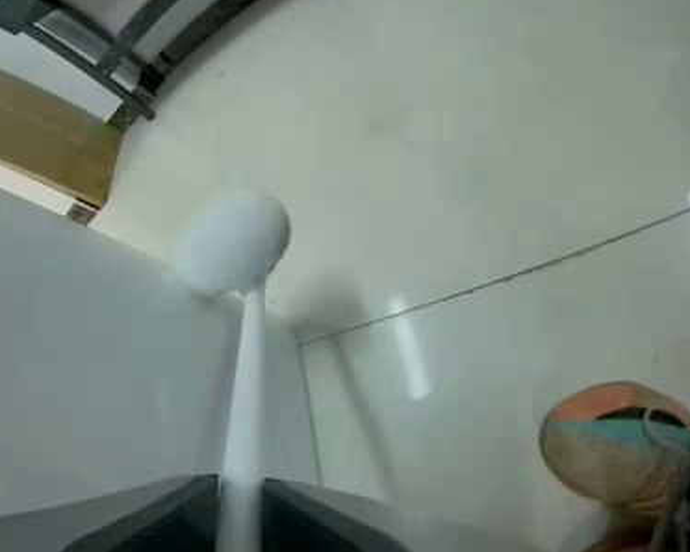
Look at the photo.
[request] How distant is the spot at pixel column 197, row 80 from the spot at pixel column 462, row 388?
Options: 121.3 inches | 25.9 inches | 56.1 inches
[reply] 56.1 inches
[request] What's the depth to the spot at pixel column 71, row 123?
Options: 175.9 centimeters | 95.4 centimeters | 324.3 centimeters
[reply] 95.4 centimeters
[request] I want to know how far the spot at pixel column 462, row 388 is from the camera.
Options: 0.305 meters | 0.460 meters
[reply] 0.305 meters
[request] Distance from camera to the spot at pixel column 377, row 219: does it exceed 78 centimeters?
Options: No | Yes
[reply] No
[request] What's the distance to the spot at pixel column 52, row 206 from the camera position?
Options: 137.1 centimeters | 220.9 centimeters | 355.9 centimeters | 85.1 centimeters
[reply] 85.1 centimeters
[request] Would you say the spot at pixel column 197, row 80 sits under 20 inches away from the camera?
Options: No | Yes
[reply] No
